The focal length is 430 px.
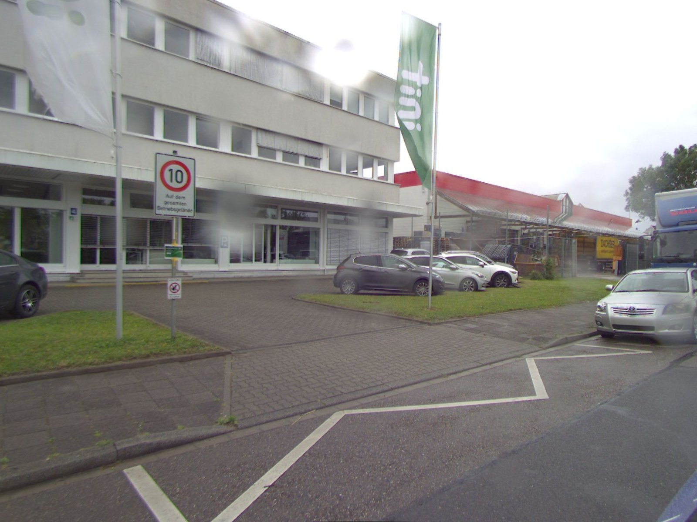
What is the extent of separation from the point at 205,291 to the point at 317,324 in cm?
697

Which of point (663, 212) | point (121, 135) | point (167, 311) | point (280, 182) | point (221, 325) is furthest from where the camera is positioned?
point (280, 182)

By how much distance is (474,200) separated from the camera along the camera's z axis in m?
45.4

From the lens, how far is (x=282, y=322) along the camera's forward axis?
9.16m

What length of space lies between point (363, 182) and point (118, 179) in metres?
20.6

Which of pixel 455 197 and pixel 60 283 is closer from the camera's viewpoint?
pixel 60 283

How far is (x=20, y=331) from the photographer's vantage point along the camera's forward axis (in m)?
7.14

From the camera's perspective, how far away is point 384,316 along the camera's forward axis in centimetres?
1016

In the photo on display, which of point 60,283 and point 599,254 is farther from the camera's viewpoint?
point 599,254

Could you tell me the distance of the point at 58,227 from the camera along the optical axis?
54.9ft

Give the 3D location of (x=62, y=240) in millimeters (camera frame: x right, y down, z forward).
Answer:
(-10634, -726, 16482)

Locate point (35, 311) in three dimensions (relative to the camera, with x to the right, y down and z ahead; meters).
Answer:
(-7.02, 1.10, 9.99)

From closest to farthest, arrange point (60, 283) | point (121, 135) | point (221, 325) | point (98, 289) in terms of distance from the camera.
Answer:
point (121, 135), point (221, 325), point (98, 289), point (60, 283)

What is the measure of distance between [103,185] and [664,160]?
136 feet

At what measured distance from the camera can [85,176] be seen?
50.8ft

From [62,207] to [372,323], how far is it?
13545mm

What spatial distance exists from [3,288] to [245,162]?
1366cm

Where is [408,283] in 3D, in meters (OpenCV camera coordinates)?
(2.02, 0.74, 14.54)

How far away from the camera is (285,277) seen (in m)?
21.2

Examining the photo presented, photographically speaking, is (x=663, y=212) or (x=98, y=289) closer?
(x=663, y=212)

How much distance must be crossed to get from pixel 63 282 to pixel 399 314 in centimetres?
1283

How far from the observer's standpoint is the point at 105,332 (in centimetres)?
727

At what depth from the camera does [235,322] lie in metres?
9.04
